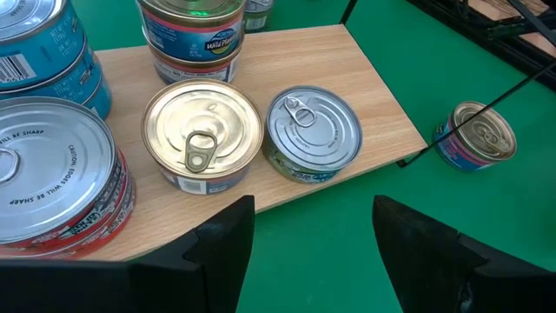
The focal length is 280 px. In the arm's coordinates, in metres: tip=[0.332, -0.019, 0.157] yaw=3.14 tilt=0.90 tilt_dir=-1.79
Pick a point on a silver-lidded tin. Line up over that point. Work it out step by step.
Silver-lidded tin: pixel (58, 163)
Spot straight below the gripper: (242, 271)
Offset right in the image ≈ -0.120 m
Offset up in the image ≈ 0.036 m
Image right, in the arm's axes = (cos(yaw), sin(yaw)) = (cos(3.14), sin(3.14)) = (-1.000, 0.002)
Image up, in the arm's axes = (-sin(yaw), cos(yaw)) = (-0.002, -1.000)
Move = offset right × image right + offset up × image up = -0.120 × (-1.000, 0.002) + 0.036 × (-0.002, -1.000) = (0.120, -0.036) m
Goal = tip + move = (0.332, -0.019) + (0.120, -0.036) = (0.452, -0.055) m
Distance to move = √(0.120² + (-0.036)²) = 0.125 m
Lined up before moving (within 0.02 m)? 0.125 ≥ 0.02, so no
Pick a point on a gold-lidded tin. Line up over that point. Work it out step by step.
Gold-lidded tin: pixel (481, 144)
Spot straight below the gripper: (242, 271)
Offset right in the image ≈ 0.268 m
Offset up in the image ≈ 0.143 m
Image right, in the arm's axes = (cos(yaw), sin(yaw)) = (cos(3.14), sin(3.14)) = (-1.000, 0.002)
Image up, in the arm's axes = (-sin(yaw), cos(yaw)) = (-0.002, -1.000)
Move = offset right × image right + offset up × image up = 0.268 × (-1.000, 0.002) + 0.143 × (-0.002, -1.000) = (-0.268, -0.142) m
Goal = tip + move = (0.332, -0.019) + (-0.268, -0.142) = (0.064, -0.161) m
Distance to move = √((-0.268)² + (-0.142)²) = 0.303 m
Lined up before moving (within 0.02 m)? 0.303 ≥ 0.02, so no
